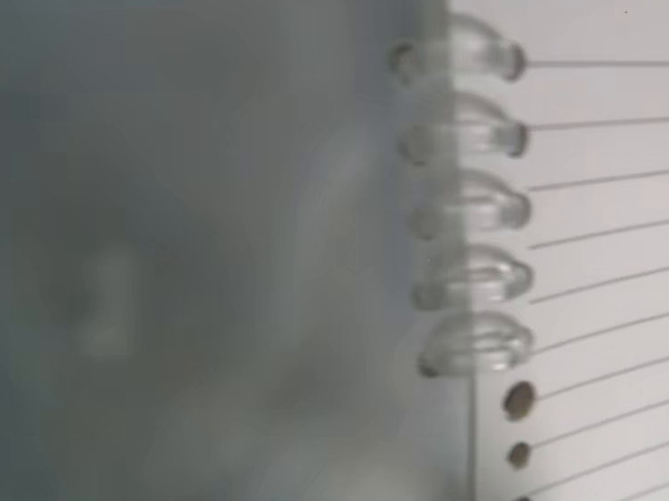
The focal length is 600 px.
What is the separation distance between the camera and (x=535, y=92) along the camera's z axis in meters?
0.099

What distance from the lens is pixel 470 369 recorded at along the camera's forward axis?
3.94 inches

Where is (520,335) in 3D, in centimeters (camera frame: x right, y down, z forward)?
(3.3, 1.4, 10.1)

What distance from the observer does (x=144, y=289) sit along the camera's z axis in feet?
0.295

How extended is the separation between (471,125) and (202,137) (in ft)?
0.132

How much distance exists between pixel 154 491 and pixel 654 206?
3.72 inches

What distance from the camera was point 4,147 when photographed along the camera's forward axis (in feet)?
0.284

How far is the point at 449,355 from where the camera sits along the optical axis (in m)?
0.099

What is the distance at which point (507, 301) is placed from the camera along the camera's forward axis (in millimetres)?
100

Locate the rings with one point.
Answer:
(472, 206)

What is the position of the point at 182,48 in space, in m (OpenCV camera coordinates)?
(-0.019, -0.025, 0.090)

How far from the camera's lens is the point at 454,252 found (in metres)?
0.098

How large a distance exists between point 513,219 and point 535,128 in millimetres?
15

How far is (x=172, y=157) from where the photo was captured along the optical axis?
9.0cm
